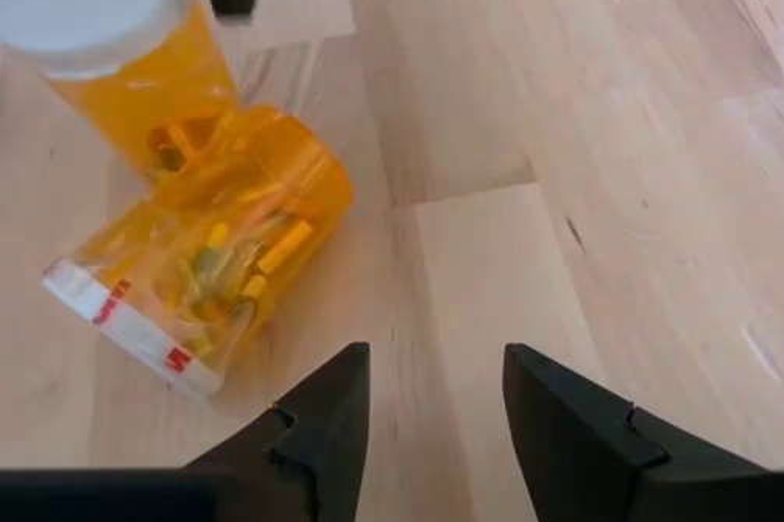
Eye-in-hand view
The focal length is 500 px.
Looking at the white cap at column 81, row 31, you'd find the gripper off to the right in this shot.
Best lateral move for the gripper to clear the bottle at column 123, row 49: right.
